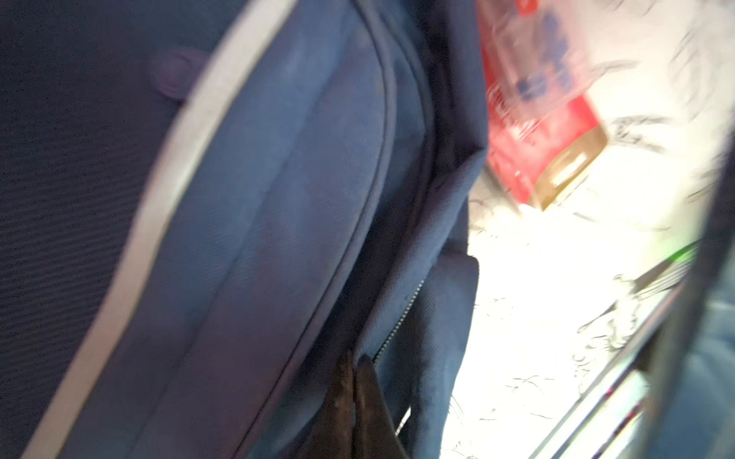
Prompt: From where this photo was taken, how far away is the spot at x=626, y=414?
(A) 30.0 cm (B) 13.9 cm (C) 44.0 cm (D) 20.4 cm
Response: D

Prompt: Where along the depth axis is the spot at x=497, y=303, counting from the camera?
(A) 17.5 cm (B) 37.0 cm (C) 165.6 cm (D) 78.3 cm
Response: A

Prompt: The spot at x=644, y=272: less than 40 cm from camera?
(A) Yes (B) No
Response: A

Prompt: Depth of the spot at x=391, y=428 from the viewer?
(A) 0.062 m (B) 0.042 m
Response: A

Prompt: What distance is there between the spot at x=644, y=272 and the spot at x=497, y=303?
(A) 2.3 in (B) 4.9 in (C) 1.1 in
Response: B

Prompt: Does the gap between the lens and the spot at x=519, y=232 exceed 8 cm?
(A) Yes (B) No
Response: A

